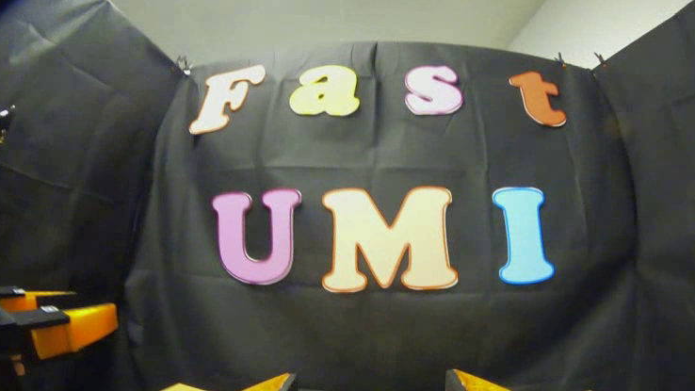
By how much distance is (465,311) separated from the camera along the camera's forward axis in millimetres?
702

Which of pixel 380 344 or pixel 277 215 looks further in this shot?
pixel 277 215

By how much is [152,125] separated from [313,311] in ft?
3.139

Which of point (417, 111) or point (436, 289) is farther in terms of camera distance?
point (417, 111)

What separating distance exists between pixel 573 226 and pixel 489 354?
1.607 feet

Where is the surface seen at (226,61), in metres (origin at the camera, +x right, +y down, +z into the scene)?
(-0.498, -0.667, 1.125)

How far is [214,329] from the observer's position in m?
0.770

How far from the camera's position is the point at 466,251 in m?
0.757

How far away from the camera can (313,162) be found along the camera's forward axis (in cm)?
91.3

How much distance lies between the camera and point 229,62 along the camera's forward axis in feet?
3.679

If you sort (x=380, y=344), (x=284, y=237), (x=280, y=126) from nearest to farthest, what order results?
1. (x=380, y=344)
2. (x=284, y=237)
3. (x=280, y=126)

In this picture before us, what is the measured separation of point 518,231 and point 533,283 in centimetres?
16.8

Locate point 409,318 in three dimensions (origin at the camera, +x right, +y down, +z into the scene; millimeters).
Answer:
(157, 348, 715)

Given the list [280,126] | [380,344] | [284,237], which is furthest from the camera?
[280,126]

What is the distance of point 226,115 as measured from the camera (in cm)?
101.8

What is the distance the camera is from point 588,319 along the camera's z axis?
643 mm

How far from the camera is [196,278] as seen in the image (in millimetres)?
826

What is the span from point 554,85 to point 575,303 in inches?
35.26

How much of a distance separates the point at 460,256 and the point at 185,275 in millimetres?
808

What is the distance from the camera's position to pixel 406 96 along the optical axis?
96.7 centimetres

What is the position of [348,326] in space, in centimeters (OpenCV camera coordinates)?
(0.2, 37.6, 72.9)

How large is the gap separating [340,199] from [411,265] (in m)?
0.278
